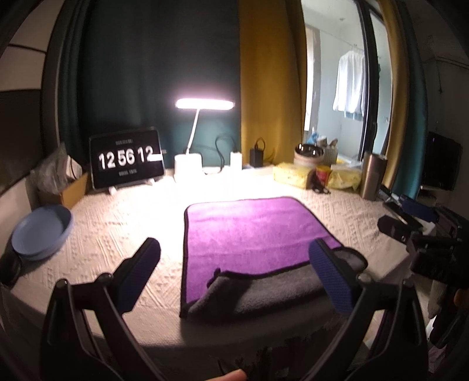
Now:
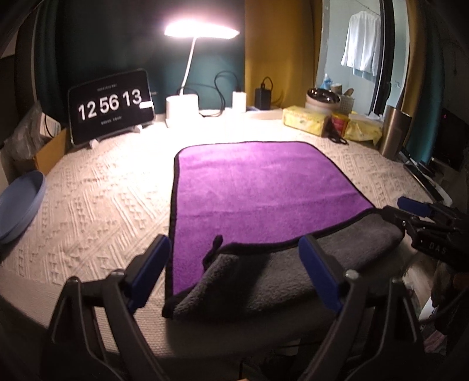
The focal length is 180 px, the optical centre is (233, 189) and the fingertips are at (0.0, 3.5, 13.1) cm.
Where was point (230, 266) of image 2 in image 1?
[224, 283]
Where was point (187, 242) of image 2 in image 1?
[196, 272]
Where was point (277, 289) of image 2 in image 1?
[255, 300]
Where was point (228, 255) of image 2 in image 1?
[223, 277]
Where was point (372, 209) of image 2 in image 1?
[340, 247]
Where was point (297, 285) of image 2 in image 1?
[269, 298]
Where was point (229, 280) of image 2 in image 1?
[224, 293]
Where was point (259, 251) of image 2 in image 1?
[245, 277]
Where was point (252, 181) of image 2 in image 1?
[243, 232]
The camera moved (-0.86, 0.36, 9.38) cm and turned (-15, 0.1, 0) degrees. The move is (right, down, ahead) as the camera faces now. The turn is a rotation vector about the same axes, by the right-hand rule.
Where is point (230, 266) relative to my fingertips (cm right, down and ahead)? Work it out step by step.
Match in image 1: (224, 283)
Lens distortion: too large to triangulate
Depth by eye ≈ 12.2 cm
Right of the camera ≈ -0.2 cm
Down from the camera ≈ 5.6 cm
Offset = (right, down, depth) − fingertips = (-0.2, 5.6, 12.2) − (0.0, 3.5, 13.1) = (-0.2, 2.1, -0.9) cm
Between the fingers? no
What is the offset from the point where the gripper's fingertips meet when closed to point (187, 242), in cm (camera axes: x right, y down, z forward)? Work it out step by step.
Match in image 1: (196, 272)
Lens distortion: too large to triangulate
Depth by eye ≈ 17.8 cm
Right of the camera ≈ -4.8 cm
Down from the camera ≈ 5.6 cm
Offset = (right, down, depth) − fingertips = (-4.8, 5.6, 17.8) − (0.0, 3.5, 13.1) = (-4.8, 2.1, 4.7) cm
Between the fingers? no
